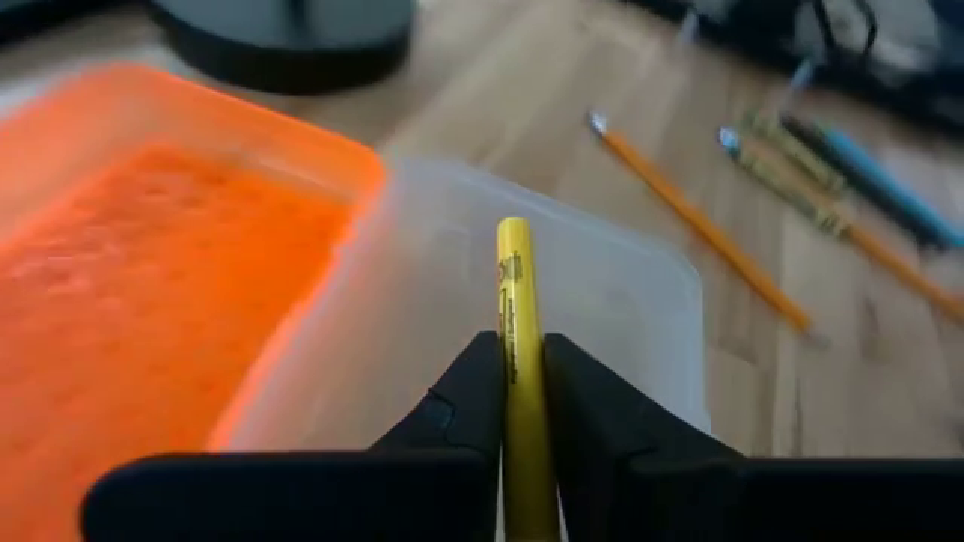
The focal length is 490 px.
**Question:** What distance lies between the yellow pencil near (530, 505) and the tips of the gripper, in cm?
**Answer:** 3.7

